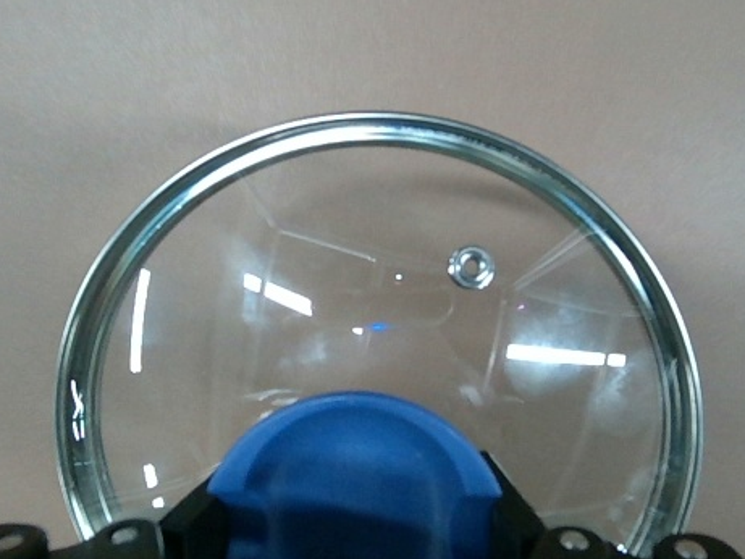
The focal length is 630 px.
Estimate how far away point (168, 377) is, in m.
0.248
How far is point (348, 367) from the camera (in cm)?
24.7
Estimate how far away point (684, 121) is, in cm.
25.1
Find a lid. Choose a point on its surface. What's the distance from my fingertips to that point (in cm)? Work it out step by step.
Where the fingertips would meet: pixel (364, 498), depth ~ 16.4 cm
Lid: pixel (416, 259), depth ~ 24.5 cm
Forward = object depth - fingertip depth = 24.5 - 16.4 = 8.1 cm
Right of the fingertips ~ 1.5 cm
Down from the fingertips ~ -6.3 cm
Straight-line distance = sqrt(forward**2 + right**2 + down**2) = sqrt(8.1**2 + 1.5**2 + (-6.3)**2) = 10.4 cm
